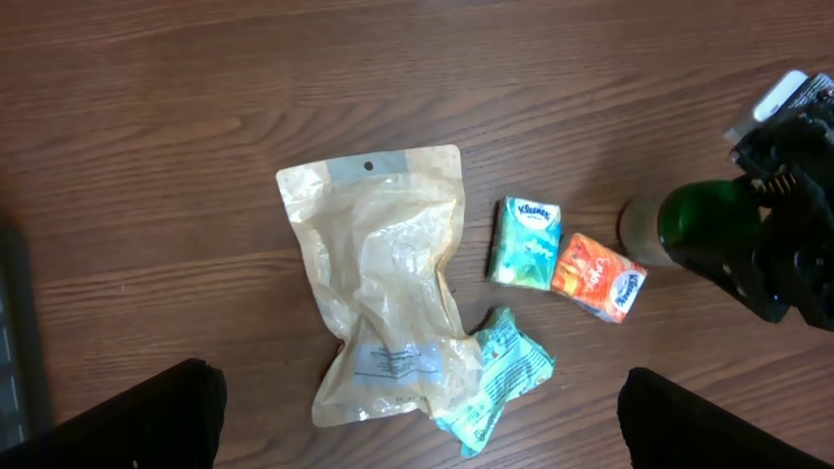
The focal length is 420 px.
- the orange tissue pack at [597, 278] end-to-end length: 7 centimetres
- the tan translucent plastic pouch at [374, 202] camera depth: 34 centimetres
- the orange tissue pack at [597, 278] width: 5 centimetres
